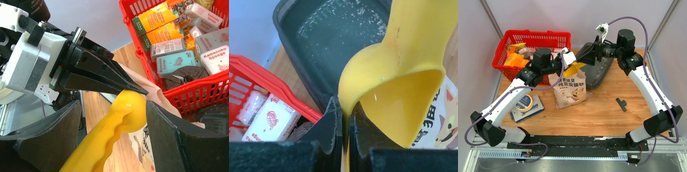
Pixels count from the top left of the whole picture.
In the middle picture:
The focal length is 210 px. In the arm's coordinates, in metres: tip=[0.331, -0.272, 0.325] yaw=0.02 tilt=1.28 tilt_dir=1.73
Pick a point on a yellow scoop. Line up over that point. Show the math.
Yellow scoop: at (411, 47)
Where the gripper would land: (411, 137)
Gap right in the picture: about 0.050 m
Gap up in the picture: about 0.019 m
Picture right, in the arm's axes = (cos(yaw), sin(yaw)) = (cos(0.02), sin(0.02)) = (1.000, 0.020)
Picture up, in the arm's axes = (-sin(yaw), cos(yaw)) = (-0.020, 1.000)
Move = gap right * picture right + gap up * picture up = 0.050 * (1.000, 0.020) + 0.019 * (-0.020, 1.000) = (0.050, 0.020) m
Goal = tip + move = (0.331, -0.272) + (0.050, 0.020) = (0.381, -0.252) m
Length of the move = sqrt(0.050^2 + 0.020^2) = 0.054 m
Lined up already (within 0.02 m)? 0.054 >= 0.02, so no
